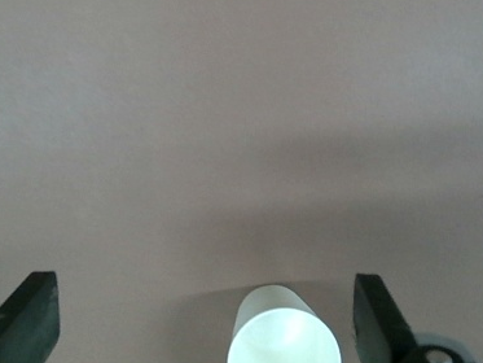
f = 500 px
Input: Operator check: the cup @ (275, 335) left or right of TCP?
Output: right
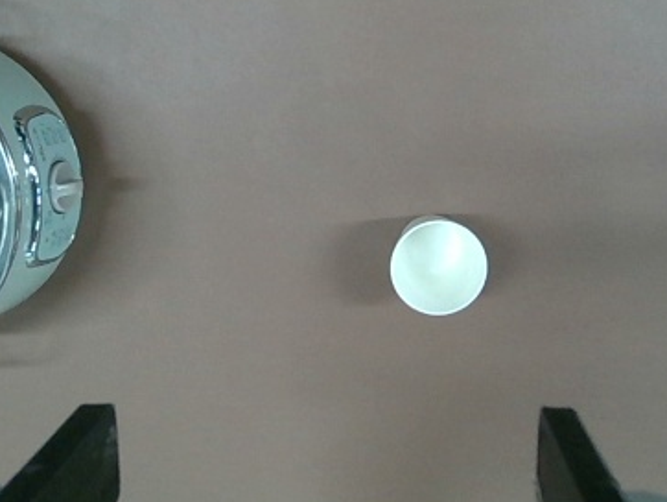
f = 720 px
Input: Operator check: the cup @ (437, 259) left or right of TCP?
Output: right
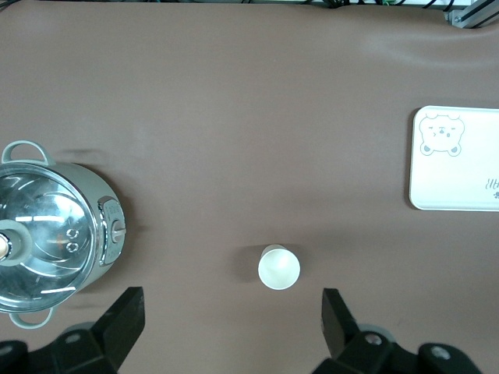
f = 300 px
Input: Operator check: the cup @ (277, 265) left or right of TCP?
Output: right
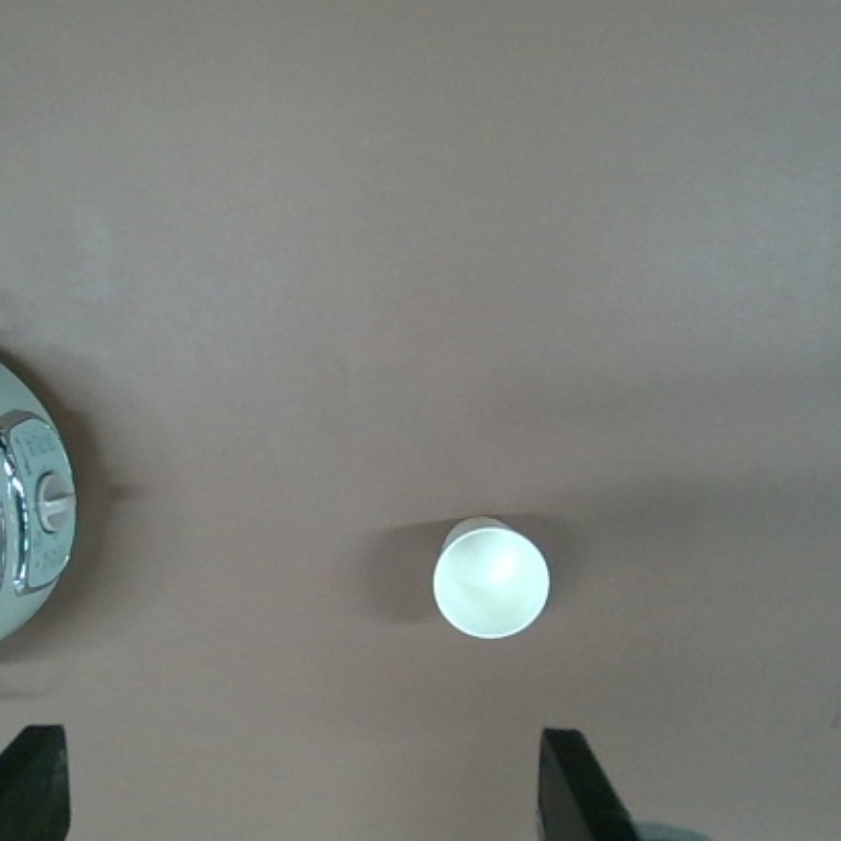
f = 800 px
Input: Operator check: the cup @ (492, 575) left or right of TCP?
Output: right
